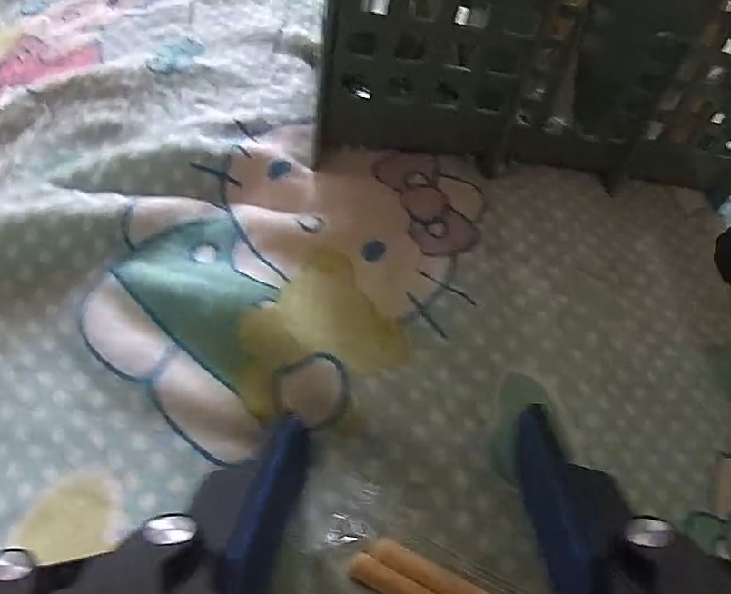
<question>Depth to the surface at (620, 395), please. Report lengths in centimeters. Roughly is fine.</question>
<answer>Around 14 cm.</answer>
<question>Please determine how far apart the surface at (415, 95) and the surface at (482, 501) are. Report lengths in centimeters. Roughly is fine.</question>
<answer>That's roughly 12 cm.</answer>
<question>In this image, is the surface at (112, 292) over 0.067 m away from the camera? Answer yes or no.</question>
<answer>Yes.</answer>
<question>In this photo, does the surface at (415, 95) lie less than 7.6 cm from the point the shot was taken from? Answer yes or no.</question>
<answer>No.</answer>
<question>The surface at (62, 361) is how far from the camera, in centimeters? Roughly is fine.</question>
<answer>The camera is 12 cm from the surface at (62, 361).</answer>
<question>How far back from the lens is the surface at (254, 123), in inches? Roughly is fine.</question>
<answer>Around 7 in.</answer>
